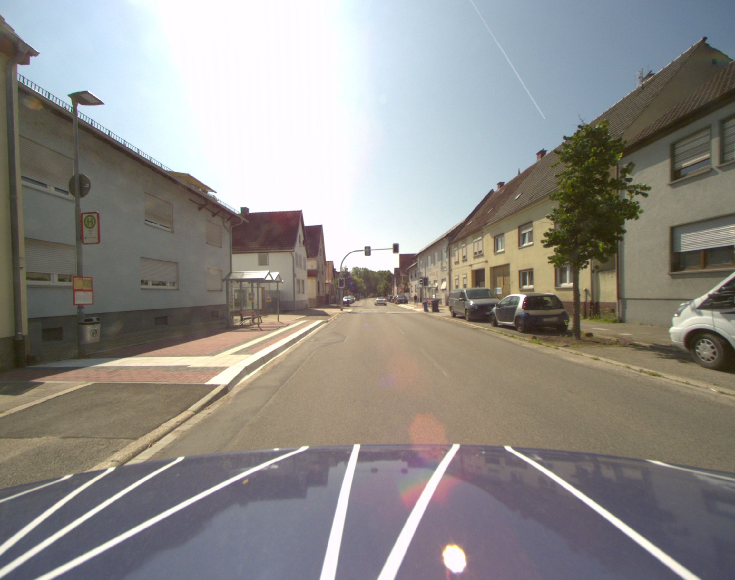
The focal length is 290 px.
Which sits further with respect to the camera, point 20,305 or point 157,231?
point 157,231

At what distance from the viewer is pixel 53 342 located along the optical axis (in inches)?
331

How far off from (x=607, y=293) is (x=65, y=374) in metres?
18.7

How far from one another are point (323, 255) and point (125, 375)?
1653 inches

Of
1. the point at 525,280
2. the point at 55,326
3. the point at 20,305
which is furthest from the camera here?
the point at 525,280

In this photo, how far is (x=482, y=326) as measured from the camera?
14884mm

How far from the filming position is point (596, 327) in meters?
12.6

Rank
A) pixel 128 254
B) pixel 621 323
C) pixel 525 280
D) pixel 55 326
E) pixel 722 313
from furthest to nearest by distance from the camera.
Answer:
pixel 525 280
pixel 621 323
pixel 128 254
pixel 55 326
pixel 722 313

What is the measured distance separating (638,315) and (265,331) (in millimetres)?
15194

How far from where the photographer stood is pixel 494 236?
24.2m

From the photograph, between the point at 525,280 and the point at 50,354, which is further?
the point at 525,280

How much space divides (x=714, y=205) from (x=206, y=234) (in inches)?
837

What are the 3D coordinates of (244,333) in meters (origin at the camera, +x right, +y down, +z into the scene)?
(-5.25, 1.85, 12.25)

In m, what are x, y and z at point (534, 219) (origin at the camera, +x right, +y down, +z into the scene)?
(10.36, -4.34, 18.72)

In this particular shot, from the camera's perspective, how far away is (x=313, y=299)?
40.9 metres

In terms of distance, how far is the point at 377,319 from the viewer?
2065 cm

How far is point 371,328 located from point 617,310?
10790 mm

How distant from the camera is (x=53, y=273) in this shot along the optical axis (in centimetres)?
842

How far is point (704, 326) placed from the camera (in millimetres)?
5654

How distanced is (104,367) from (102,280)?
5225mm

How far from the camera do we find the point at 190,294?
588 inches

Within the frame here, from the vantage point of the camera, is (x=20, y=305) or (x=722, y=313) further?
(x=20, y=305)

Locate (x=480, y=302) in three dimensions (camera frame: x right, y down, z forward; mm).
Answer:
(6083, 687, 16021)
